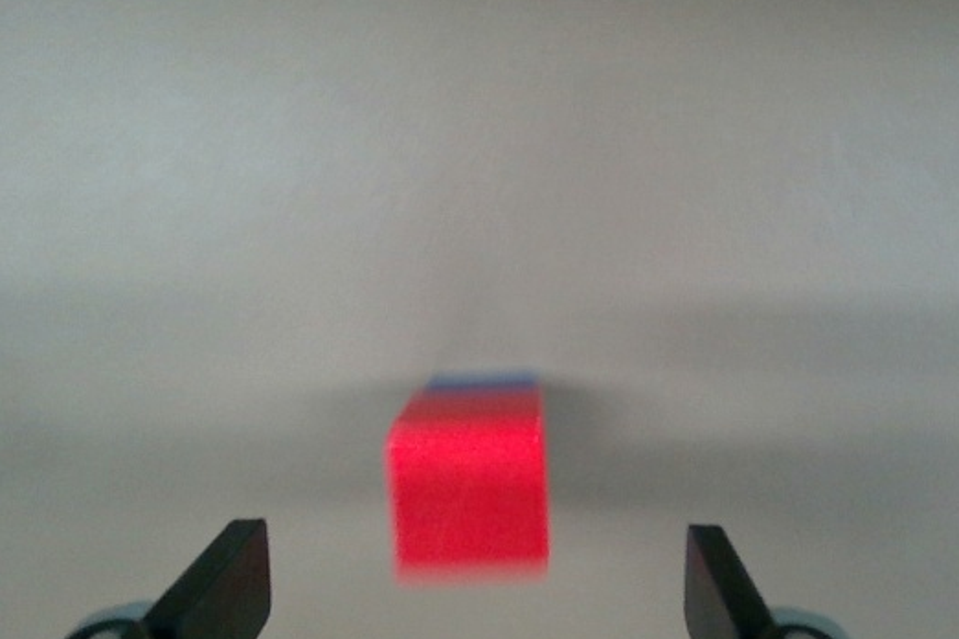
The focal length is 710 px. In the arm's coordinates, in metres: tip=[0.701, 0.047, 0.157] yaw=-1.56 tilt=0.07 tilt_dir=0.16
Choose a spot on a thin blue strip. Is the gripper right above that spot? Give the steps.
Thin blue strip: pixel (482, 381)
Spot straight below the gripper: (498, 462)
Offset right in the image ~ -0.012 m
Offset up in the image ~ 0.009 m
Image right, in the arm's axes = (cos(yaw), sin(yaw)) = (cos(-1.56), sin(-1.56)) = (0.011, -1.000)
Image up, in the arm's axes = (-sin(yaw), cos(yaw)) = (1.000, 0.011)
Move = offset right * image right + offset up * image up = -0.012 * (0.011, -1.000) + 0.009 * (1.000, 0.011) = (0.009, 0.012) m
Goal = tip + move = (0.701, 0.047) + (0.009, 0.012) = (0.710, 0.059) m
Distance to move = sqrt(0.009**2 + 0.012**2) = 0.015 m
Lined up (within 0.02 m)? 0.015 < 0.02, so yes
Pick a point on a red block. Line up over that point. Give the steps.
Red block: pixel (471, 494)
Spot straight below the gripper: (498, 462)
Offset right in the image ~ -0.009 m
Offset up in the image ~ -0.011 m
Image right, in the arm's axes = (cos(yaw), sin(yaw)) = (cos(-1.56), sin(-1.56)) = (0.011, -1.000)
Image up, in the arm's axes = (-sin(yaw), cos(yaw)) = (1.000, 0.011)
Move = offset right * image right + offset up * image up = -0.009 * (0.011, -1.000) + (-0.011) * (1.000, 0.011) = (-0.011, 0.009) m
Goal = tip + move = (0.701, 0.047) + (-0.011, 0.009) = (0.690, 0.056) m
Distance to move = sqrt((-0.011)**2 + 0.009**2) = 0.014 m
Lined up already (within 0.02 m)? 0.014 < 0.02, so yes
